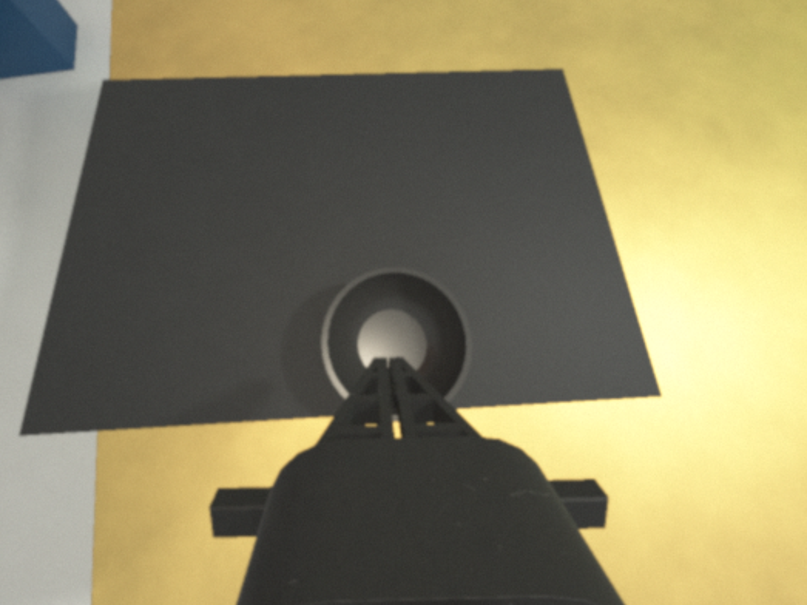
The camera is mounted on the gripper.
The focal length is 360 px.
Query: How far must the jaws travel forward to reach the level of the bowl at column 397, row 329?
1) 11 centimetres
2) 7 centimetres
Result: 2) 7 centimetres
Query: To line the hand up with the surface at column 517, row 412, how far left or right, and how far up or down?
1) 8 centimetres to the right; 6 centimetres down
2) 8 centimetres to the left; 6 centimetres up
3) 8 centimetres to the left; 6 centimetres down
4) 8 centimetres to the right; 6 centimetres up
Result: 1) 8 centimetres to the right; 6 centimetres down
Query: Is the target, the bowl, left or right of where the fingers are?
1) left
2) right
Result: 2) right
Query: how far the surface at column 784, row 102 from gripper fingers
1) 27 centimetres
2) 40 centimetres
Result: 2) 40 centimetres
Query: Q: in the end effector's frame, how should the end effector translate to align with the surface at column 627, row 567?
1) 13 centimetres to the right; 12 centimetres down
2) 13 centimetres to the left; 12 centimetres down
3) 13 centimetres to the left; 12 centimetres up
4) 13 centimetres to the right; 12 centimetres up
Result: 1) 13 centimetres to the right; 12 centimetres down
